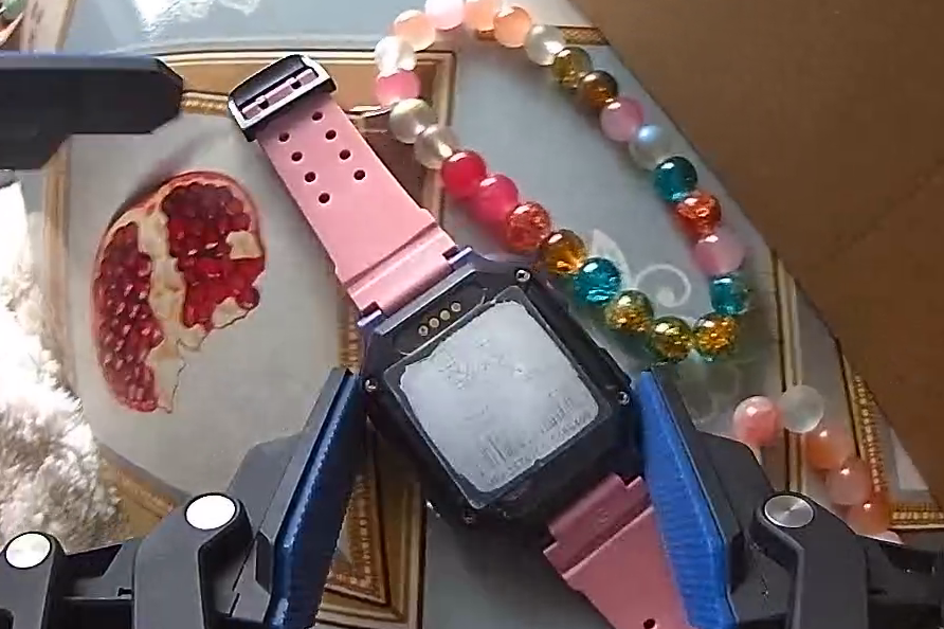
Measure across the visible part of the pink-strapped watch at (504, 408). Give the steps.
Real size ≈ 3.9 cm
Opposite edges: (425, 477), (589, 336)
Size in the image = √((589 − 425)² + (477 − 336)²) = 216 px
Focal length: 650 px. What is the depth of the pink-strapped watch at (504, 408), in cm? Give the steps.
Distance = focal length × real size / size in the image = 650 × 3.9 / 216 = 11.7 cm
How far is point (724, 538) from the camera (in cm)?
7.3
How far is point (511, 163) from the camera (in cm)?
14.5
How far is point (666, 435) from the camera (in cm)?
9.8
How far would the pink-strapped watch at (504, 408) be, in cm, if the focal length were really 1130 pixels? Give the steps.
Distance = focal length × real size / size in the image = 1130 × 3.9 / 216 = 20.4 cm
